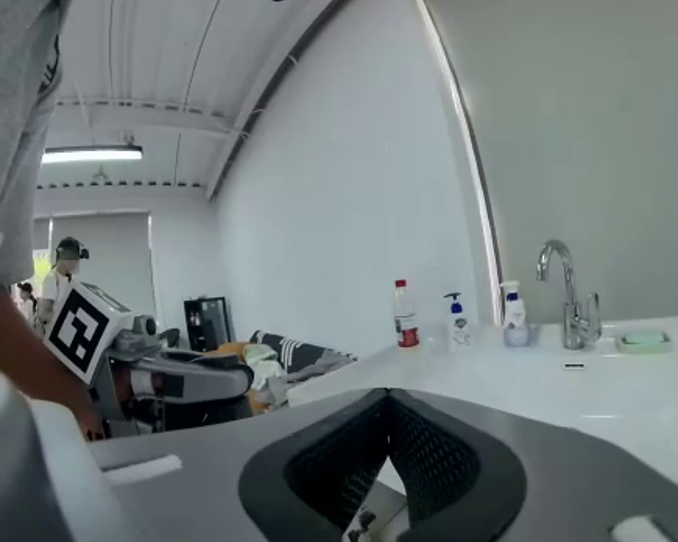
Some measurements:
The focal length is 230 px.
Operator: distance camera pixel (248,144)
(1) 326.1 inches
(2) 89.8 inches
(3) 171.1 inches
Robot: (2) 89.8 inches
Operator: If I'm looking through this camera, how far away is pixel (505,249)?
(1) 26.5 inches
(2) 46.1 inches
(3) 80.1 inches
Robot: (1) 26.5 inches
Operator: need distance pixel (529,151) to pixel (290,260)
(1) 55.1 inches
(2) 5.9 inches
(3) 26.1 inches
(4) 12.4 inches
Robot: (1) 55.1 inches
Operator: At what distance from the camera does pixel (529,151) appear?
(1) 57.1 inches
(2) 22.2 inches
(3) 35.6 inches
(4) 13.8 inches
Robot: (2) 22.2 inches
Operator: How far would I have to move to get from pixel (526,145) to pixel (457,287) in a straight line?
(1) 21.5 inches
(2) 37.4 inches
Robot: (1) 21.5 inches
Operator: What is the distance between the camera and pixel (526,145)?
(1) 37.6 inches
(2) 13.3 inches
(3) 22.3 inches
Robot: (3) 22.3 inches
